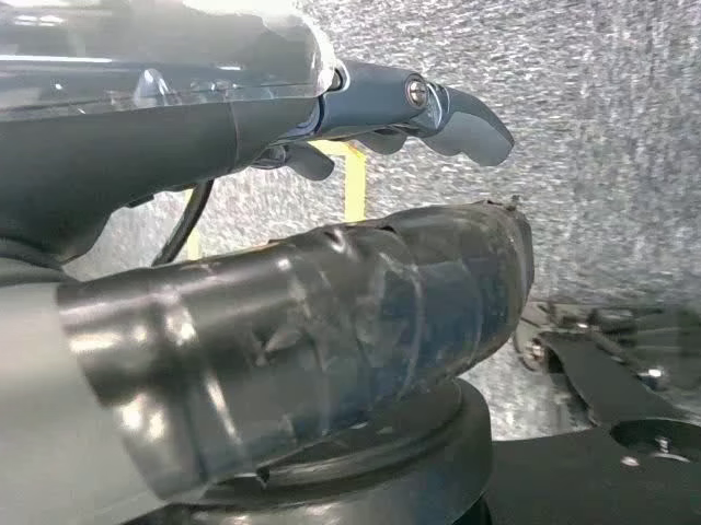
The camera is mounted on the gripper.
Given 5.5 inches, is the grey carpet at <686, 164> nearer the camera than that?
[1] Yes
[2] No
2
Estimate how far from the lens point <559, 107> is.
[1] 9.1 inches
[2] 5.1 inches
1
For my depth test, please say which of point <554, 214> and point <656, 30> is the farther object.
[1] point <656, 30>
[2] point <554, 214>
2
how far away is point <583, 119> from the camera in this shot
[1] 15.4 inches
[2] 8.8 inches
2
